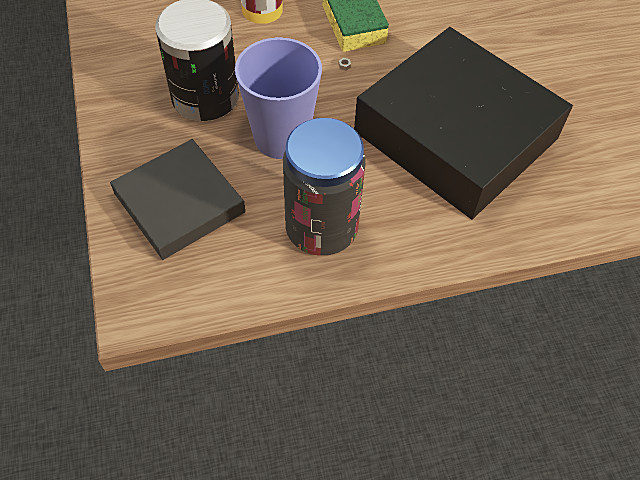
In camera coordinates, the jar located at (x=323, y=185) has a depth of twenty-four inches.
Relative to the camera, point (x=623, y=338) sits at a depth of sixty-one inches.
The z-distance from the camera to the cup located at (x=278, y=79) is twenty-nine inches.
The z-distance from the camera to the box located at (x=460, y=120) is twenty-eight inches.
The estimated distance from the jar located at (x=323, y=185) to point (x=623, y=338) is forty-six inches.
Between point (x=69, y=86) and point (x=406, y=82), the one more in the foreground is point (x=406, y=82).
